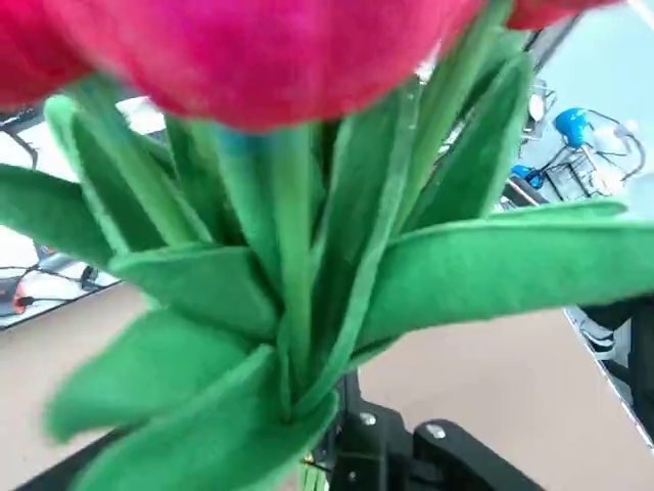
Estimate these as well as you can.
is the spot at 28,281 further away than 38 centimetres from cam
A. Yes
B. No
A

